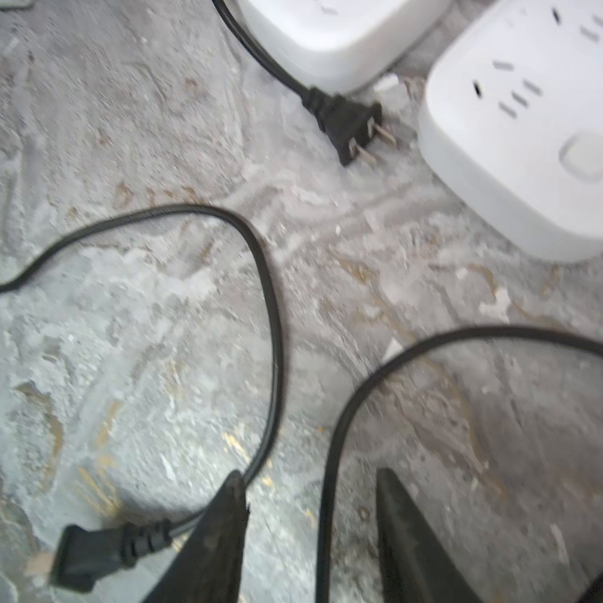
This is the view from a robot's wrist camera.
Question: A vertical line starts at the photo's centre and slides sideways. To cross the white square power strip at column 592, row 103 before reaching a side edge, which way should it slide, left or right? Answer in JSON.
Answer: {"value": "right"}

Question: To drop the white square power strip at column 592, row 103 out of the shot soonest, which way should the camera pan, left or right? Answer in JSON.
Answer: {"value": "left"}

